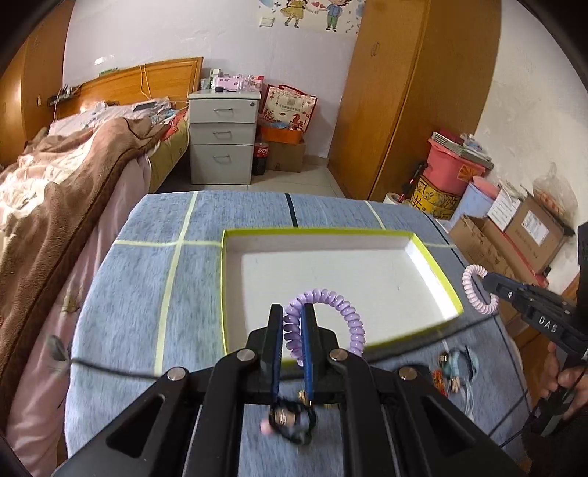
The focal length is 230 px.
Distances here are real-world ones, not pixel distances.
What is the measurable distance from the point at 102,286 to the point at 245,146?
1192 millimetres

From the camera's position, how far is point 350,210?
375 mm

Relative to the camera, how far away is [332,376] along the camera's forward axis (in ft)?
0.23

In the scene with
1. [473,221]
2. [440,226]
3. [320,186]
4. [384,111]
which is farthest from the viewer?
[320,186]

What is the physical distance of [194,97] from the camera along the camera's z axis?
2.960ft

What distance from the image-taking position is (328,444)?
0.435 feet

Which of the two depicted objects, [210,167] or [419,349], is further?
[210,167]

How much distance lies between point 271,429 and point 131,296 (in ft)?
0.61

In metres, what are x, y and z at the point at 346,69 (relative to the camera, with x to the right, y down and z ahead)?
(0.416, -1.362, 1.227)

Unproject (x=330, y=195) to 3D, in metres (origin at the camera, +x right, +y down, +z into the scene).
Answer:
(0.265, -0.380, 1.453)

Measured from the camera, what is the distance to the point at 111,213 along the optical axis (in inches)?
17.50

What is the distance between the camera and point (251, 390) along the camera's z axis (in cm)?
6.2

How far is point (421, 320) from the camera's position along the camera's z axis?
0.776ft

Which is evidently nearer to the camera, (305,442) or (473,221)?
(305,442)

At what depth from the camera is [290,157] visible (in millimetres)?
1511

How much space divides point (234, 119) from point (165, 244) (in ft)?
3.50

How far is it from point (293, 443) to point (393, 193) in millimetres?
1217
